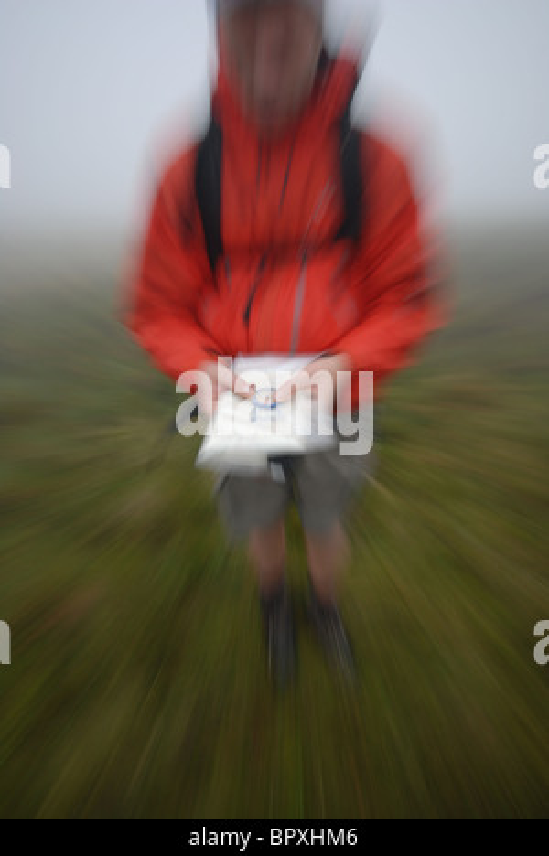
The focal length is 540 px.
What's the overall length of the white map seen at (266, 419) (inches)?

Probably 13.5 in.

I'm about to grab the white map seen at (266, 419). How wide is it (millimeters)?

217 mm wide.

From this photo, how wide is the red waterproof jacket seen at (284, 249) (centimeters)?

I'd say 62.3 cm.

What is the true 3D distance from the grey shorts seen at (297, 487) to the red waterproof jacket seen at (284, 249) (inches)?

Close to 21.6 in.

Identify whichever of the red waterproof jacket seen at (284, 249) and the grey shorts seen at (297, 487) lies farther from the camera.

The farther one is the grey shorts.

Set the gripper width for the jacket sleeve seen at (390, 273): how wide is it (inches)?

I'd estimate 6.5 in.

